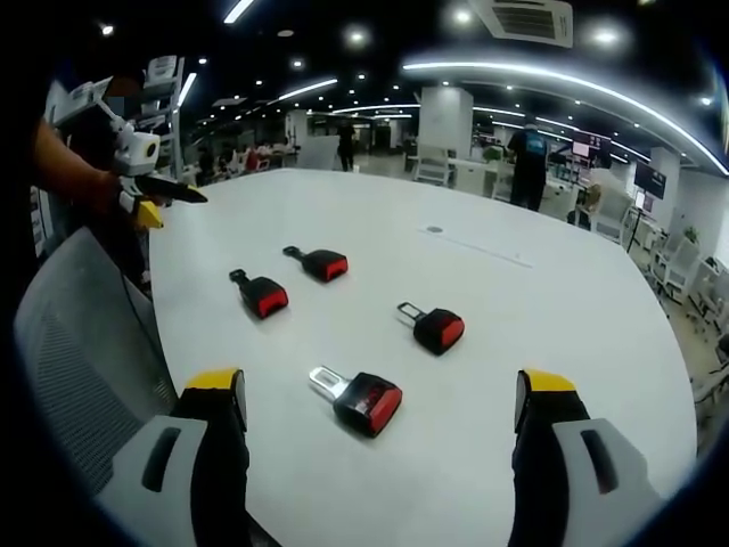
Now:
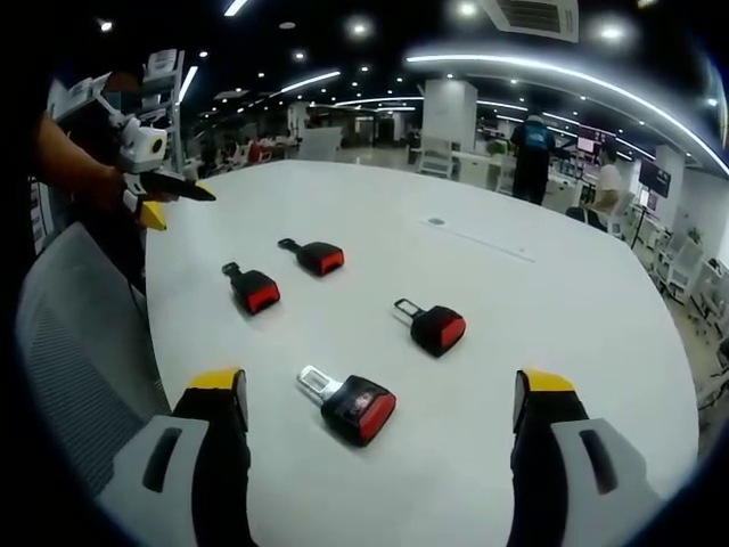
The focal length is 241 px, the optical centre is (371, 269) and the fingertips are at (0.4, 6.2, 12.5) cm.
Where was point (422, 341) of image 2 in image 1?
[424, 341]
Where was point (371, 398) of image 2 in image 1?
[380, 392]
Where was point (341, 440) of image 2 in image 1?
[352, 432]
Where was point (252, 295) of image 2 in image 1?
[262, 300]
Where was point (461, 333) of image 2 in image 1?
[461, 333]
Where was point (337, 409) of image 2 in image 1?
[349, 403]
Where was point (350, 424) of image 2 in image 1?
[361, 416]
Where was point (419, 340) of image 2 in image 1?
[422, 340]
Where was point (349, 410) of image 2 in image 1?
[360, 404]
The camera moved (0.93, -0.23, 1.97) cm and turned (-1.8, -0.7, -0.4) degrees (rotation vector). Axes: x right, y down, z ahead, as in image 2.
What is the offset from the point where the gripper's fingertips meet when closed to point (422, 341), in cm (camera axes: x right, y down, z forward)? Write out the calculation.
Match in image 1: (424, 341)
Lens distortion: small
Without the rotation = (424, 341) rotated by (1.8, 0.7, 0.4) degrees = (426, 333)
Parallax in y = 333 - 341 = -8 px, too small to triangulate
Estimated depth ≈ 25.7 cm
Right of the camera ≈ 5.6 cm
Down from the camera ≈ 8.0 cm
From the fingertips = (right, down, depth) - fingertips = (5.6, 8.0, 25.7) - (0.4, 6.2, 12.5) = (5.2, 1.8, 13.2) cm
If I closed now, would that point be between the fingertips? no
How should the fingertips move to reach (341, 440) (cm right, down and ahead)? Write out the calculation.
Match in image 1: (352, 432)
Lens distortion: too large to triangulate
Estimated depth ≈ 16.5 cm
Right of the camera ≈ -2.6 cm
Down from the camera ≈ 14.4 cm
From the fingertips = (right, down, depth) - fingertips = (-2.6, 14.4, 16.5) - (0.4, 6.2, 12.5) = (-3.0, 8.2, 4.0) cm
If I closed now, would that point be between the fingertips? no
